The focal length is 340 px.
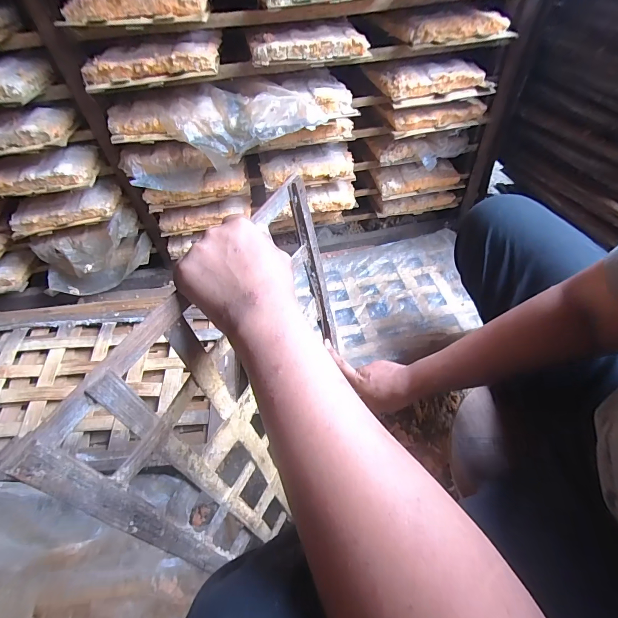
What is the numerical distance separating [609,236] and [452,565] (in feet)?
2.820

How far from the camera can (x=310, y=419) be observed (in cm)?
17.8

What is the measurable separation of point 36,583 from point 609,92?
120.4cm

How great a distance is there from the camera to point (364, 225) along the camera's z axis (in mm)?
1095

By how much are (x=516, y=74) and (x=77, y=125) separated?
95.1cm

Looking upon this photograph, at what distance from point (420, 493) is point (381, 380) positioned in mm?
337

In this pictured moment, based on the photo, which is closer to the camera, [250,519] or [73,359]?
[250,519]

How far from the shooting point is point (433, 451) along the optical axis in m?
0.700

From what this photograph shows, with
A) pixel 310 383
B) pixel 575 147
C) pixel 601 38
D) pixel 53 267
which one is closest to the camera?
pixel 310 383

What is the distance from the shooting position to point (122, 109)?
67.7 cm

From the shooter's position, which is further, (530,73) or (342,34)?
(530,73)

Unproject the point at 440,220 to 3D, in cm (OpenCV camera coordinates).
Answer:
(41.0, -27.7, 105.2)

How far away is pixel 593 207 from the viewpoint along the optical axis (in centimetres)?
73.0

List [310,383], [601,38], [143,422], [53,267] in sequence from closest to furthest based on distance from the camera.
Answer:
[310,383] → [143,422] → [601,38] → [53,267]

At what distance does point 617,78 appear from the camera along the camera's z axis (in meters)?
0.627

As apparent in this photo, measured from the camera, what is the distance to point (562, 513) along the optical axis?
1.141 feet

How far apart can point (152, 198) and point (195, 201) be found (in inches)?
3.56

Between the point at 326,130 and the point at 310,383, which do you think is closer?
the point at 310,383

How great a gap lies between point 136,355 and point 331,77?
0.712 metres

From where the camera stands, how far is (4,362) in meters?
0.703

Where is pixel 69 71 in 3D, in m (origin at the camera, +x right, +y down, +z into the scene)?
(-0.444, -0.440, 0.625)

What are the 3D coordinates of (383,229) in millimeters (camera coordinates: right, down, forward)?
(234, -249, 1055)

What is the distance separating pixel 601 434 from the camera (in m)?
0.303
